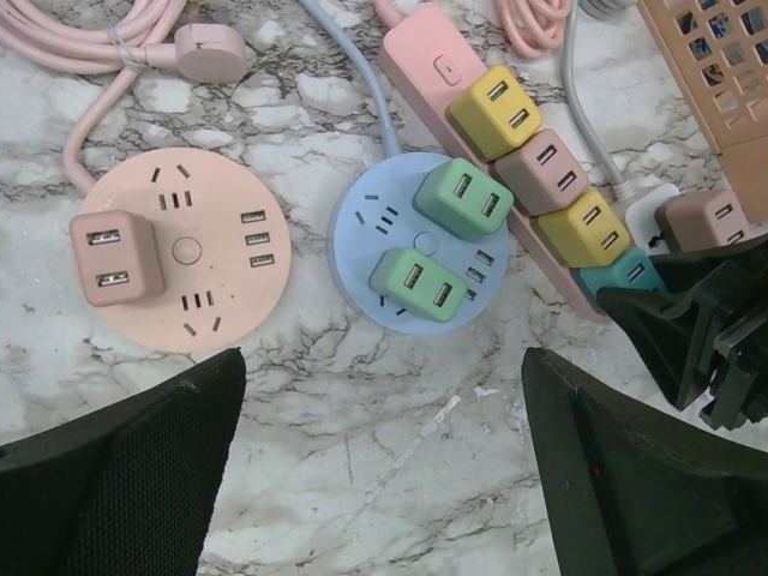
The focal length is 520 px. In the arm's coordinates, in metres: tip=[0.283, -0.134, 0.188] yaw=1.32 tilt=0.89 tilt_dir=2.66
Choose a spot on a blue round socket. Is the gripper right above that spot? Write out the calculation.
Blue round socket: at (377, 225)
Where the gripper would land: (317, 320)
Offset right in the image ≈ 0.031 m
Offset up in the image ≈ 0.056 m
Image right, in the arm's axes = (cos(yaw), sin(yaw)) = (cos(1.32), sin(1.32)) = (0.248, 0.969)
Image up, in the arm's axes = (-sin(yaw), cos(yaw)) = (-0.969, 0.248)
Move = offset right × image right + offset up × image up = 0.031 × (0.248, 0.969) + 0.056 × (-0.969, 0.248) = (-0.047, 0.044) m
Target = tip + move = (0.283, -0.134) + (-0.047, 0.044) = (0.236, -0.090) m
Length of the move = √((-0.047)² + 0.044²) = 0.064 m
Lined up (within 0.02 m)? 0.064 ≥ 0.02, so no
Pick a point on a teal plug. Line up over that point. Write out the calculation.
Teal plug: at (462, 198)
Where the gripper would land: (317, 320)
Offset right in the image ≈ 0.065 m
Offset up in the image ≈ 0.065 m
Image right, in the arm's axes = (cos(yaw), sin(yaw)) = (cos(1.32), sin(1.32)) = (0.248, 0.969)
Image up, in the arm's axes = (-sin(yaw), cos(yaw)) = (-0.969, 0.248)
Move = offset right × image right + offset up × image up = 0.065 × (0.248, 0.969) + 0.065 × (-0.969, 0.248) = (-0.047, 0.079) m
Target = tip + move = (0.283, -0.134) + (-0.047, 0.079) = (0.236, -0.055) m
Length of the move = √((-0.047)² + 0.079²) = 0.092 m
Already lined up (within 0.02 m)? 0.092 ≥ 0.02, so no
